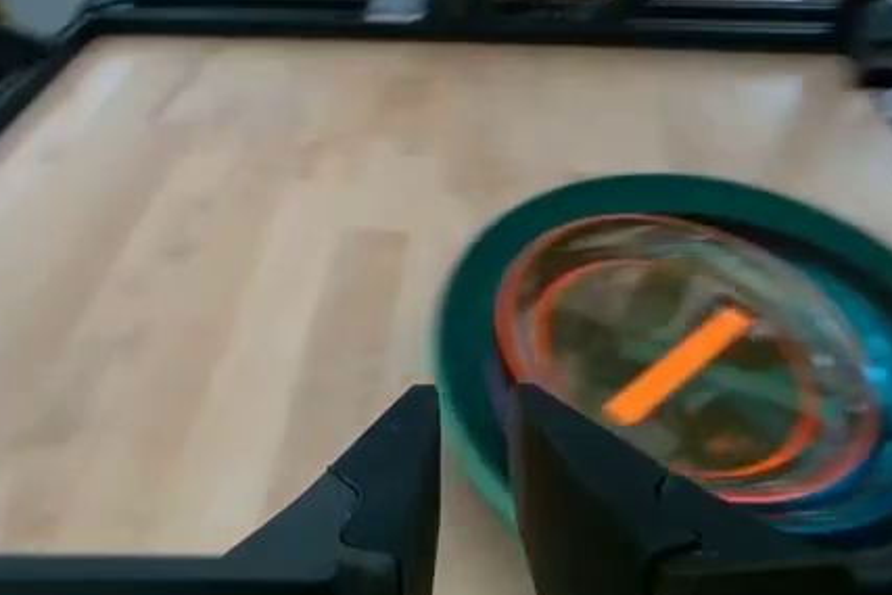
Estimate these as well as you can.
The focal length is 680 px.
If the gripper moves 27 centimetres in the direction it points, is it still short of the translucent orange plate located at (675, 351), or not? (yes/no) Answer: No.
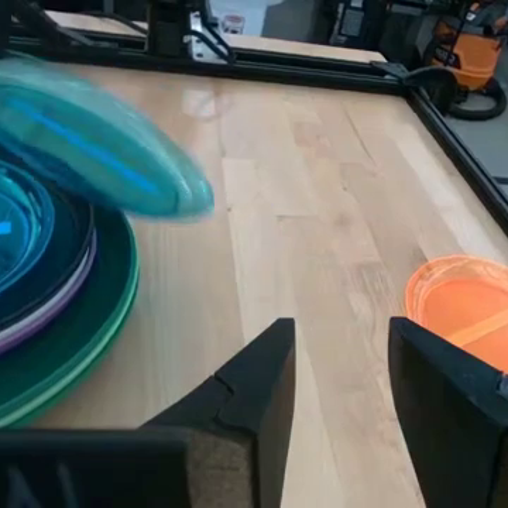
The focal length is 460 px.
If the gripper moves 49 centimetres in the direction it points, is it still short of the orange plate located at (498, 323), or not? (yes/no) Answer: No.
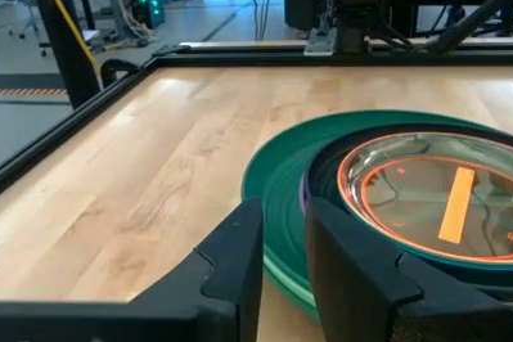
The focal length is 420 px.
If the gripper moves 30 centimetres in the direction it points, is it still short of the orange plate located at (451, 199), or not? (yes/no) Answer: No.
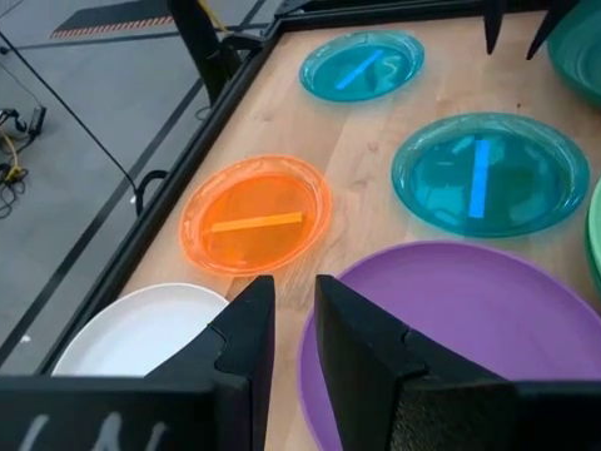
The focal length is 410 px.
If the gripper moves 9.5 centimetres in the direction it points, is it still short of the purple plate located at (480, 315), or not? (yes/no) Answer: Yes.
